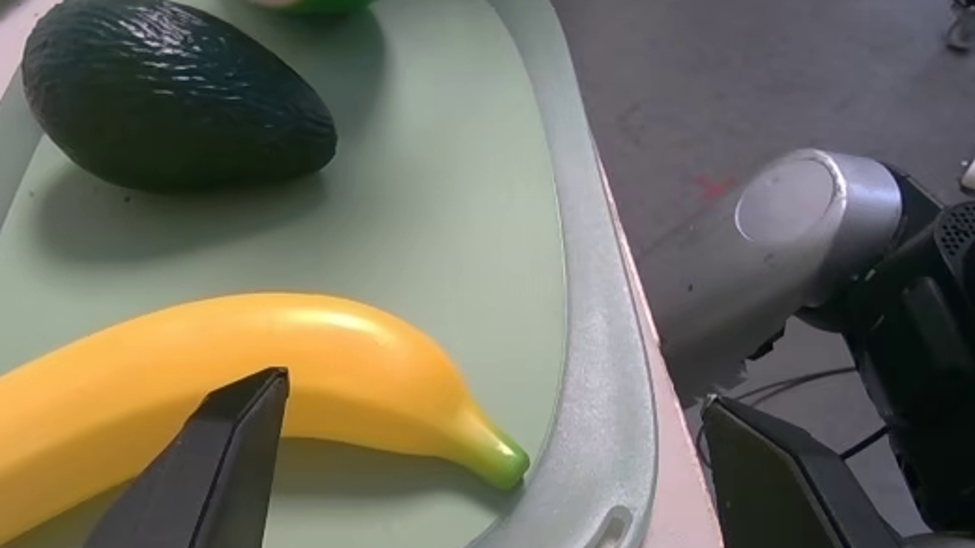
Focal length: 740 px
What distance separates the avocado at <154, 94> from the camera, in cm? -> 21.7cm
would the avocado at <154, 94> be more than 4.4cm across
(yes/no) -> Yes
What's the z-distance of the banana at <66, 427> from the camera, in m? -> 0.164m
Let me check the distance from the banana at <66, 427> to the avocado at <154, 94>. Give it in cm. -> 10.8cm
